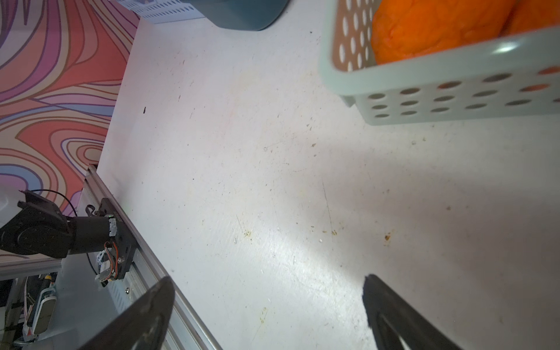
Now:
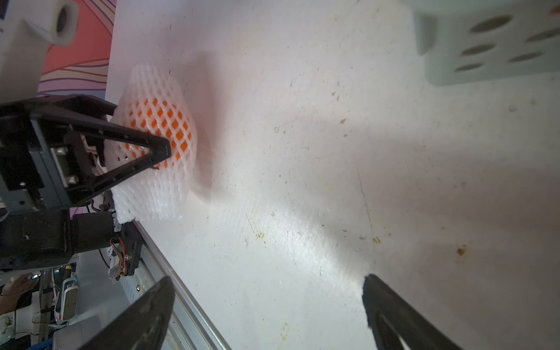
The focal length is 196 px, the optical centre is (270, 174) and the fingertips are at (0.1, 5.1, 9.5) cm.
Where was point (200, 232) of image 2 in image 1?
[195, 234]
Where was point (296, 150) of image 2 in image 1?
[279, 165]
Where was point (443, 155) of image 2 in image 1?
[376, 171]
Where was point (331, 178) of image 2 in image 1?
[304, 187]
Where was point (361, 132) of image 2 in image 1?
[325, 153]
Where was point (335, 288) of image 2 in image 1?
[304, 272]
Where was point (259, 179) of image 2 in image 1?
[250, 187]
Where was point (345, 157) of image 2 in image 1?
[314, 171]
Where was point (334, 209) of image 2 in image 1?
[305, 210]
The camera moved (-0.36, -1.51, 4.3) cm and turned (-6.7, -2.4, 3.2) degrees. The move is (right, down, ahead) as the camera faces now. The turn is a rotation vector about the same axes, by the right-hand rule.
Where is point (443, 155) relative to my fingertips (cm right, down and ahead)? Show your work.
Same point in image 1: (376, 171)
Lens distortion: small
Without the rotation = (376, 171) rotated by (6.7, 2.4, -3.2) degrees = (387, 141)
Shift in x = 387 − 443 = -56 px
Pixels from centre = 387 − 270 = 117 px
Depth = (focal length × move right − pixels from centre × move ahead) / shift = (196 × (-0.36) − 117 × 4.3) / (-56) = (-70.56 − 503.1) / (-56) = -573.66 / (-56) = 10.2 cm
Right of the camera = (x − centre x) × depth / focal length = (443 − 270) × 10.2 / 196 = 9.0 cm
Down from the camera = (y − centre y) × depth / focal length = (155 − 174) × 10.2 / 196 = -1.0 cm
From the fingertips = (right, down, depth) − fingertips = (9.0, -1.0, 10.2) − (0.1, 5.1, 9.5) = (8.9, -6.1, 0.7) cm
Between the fingers? no
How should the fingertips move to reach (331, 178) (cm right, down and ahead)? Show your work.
Same point in image 1: (304, 187)
Lens distortion: small
Without the rotation = (304, 187) rotated by (6.7, 2.4, -3.2) degrees = (313, 162)
Shift in x = 313 − 331 = -18 px
Pixels from centre = 313 − 270 = 43 px
Depth = (focal length × move right − pixels from centre × move ahead) / shift = (196 × (-0.36) − 43 × 4.3) / (-18) = (-70.56 − 184.9) / (-18) = -255.46 / (-18) = 14.2 cm
Right of the camera = (x − centre x) × depth / focal length = (331 − 270) × 14.2 / 196 = 4.4 cm
Down from the camera = (y − centre y) × depth / focal length = (178 − 174) × 14.2 / 196 = 0.3 cm
From the fingertips = (right, down, depth) − fingertips = (4.4, 0.3, 14.2) − (0.1, 5.1, 9.5) = (4.3, -4.8, 4.7) cm
Between the fingers? no
